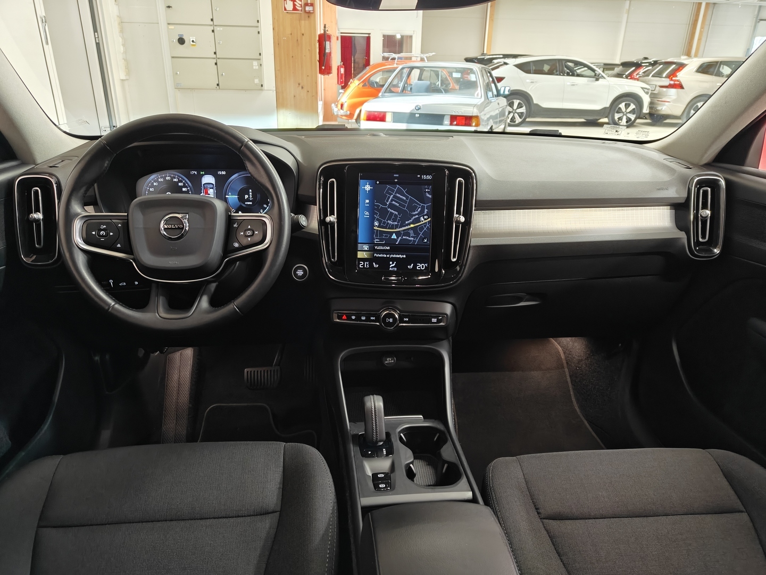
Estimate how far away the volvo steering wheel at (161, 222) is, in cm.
88.4
